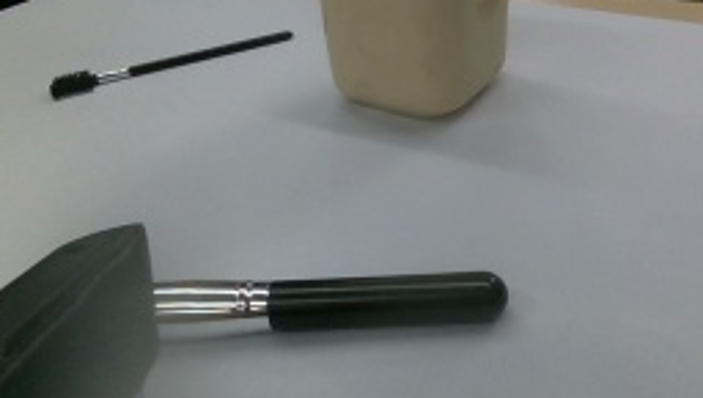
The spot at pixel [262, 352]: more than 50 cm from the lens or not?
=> no
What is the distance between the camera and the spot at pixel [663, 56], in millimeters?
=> I'd estimate 345 mm.
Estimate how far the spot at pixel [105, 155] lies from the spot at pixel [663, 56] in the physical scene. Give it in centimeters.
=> That's roughly 32.3 cm.
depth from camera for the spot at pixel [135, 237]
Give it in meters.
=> Looks like 0.084 m.
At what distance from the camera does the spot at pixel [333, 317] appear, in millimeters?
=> I'd estimate 199 mm.
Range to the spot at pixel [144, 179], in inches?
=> That's 11.8 in.
